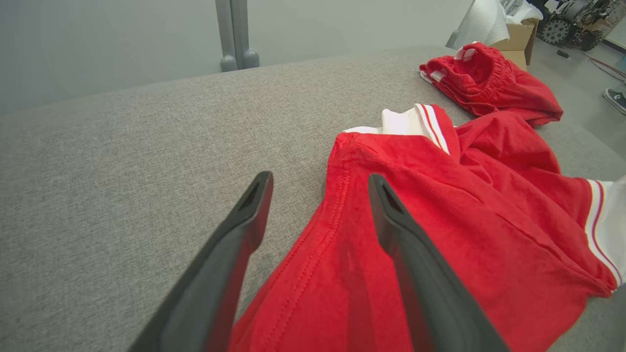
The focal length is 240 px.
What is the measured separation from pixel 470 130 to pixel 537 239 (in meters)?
0.106

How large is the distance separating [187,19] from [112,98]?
0.986 ft

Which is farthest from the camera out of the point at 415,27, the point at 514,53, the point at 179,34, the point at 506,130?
the point at 514,53

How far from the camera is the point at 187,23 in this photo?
43.6cm

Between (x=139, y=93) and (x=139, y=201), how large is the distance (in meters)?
0.129

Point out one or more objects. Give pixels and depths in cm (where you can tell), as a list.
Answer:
- floor (572, 73): 162.5 cm
- cardboard box (518, 39): 99.7 cm
- shoe (615, 99)

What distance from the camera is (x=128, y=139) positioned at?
0.189 m

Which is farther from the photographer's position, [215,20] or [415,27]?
[415,27]

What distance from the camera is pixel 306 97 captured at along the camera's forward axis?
0.852ft

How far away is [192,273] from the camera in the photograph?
0.064 m

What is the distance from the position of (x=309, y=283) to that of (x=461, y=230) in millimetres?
105

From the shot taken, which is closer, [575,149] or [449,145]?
[449,145]

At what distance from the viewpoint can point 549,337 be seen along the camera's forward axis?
0.430 ft

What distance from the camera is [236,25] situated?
0.507m

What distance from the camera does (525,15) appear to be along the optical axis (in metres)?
0.970

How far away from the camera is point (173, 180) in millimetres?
172

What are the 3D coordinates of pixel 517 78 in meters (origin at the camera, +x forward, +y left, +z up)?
(0.288, -0.253, 0.114)

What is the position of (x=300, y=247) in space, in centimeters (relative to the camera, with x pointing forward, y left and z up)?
(14.8, 0.8, -4.7)
